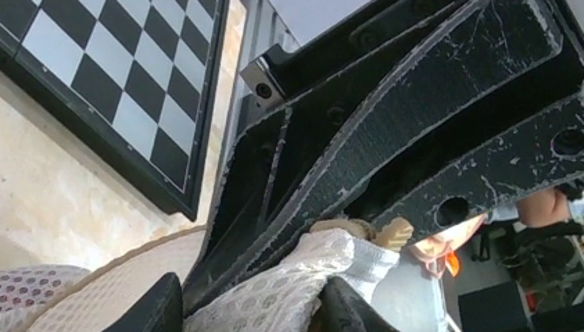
Checking: how far is the surface at (194, 328) from my camera right now, in inches? Just the number.
5.6
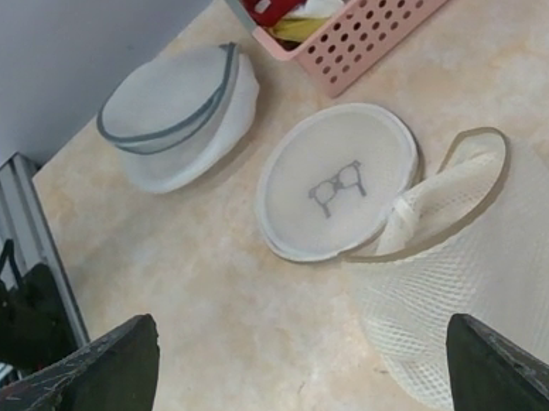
Checking: how far is the surface at (244, 240) from my camera right now, in inches? Just the number.
23.1
